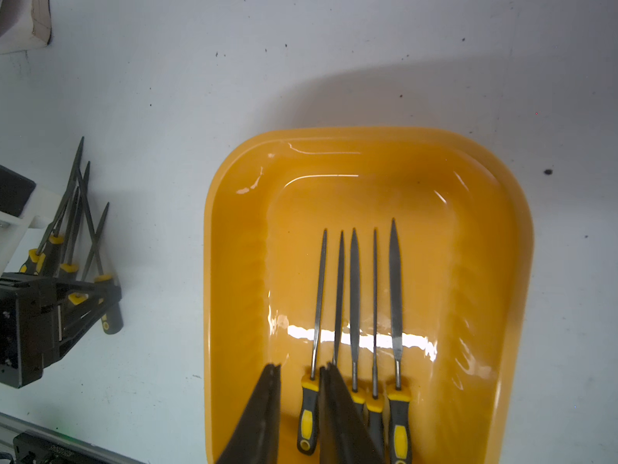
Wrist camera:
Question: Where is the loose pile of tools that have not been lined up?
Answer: The loose pile lies on the pale tabletop to the left of the tray.

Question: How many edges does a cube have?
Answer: Twelve

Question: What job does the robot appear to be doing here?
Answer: It seems to be sorting small hand files by laying them side by side in a container.

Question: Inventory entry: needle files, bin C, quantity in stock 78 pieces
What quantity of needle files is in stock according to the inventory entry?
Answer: 78 pieces

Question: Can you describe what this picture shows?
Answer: Seen from above, a yellow-orange tray on a pale surface holds a row of thin files with black and yellow handles, with more files and a black mechanical device at the left.

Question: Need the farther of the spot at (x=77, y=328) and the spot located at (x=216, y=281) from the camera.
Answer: The spot at (x=77, y=328) is further away.

